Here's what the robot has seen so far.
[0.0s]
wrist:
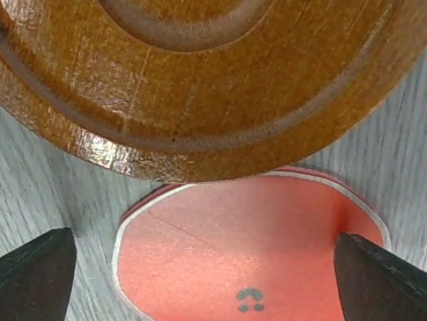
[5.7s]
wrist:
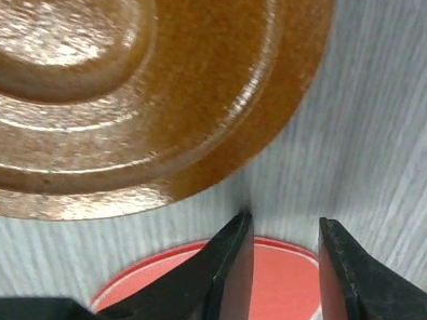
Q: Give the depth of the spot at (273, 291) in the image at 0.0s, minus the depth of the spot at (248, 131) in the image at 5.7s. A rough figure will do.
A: 0.06 meters
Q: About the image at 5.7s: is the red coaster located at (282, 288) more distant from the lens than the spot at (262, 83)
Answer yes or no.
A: yes
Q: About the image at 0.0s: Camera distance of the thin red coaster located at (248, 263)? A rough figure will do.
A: 0.16 meters
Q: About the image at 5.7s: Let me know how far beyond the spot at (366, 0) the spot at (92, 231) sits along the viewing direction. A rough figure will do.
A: 0.04 meters
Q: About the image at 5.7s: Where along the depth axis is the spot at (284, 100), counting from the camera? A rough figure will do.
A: 0.11 meters
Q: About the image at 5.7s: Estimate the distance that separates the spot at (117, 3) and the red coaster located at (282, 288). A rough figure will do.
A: 0.12 meters
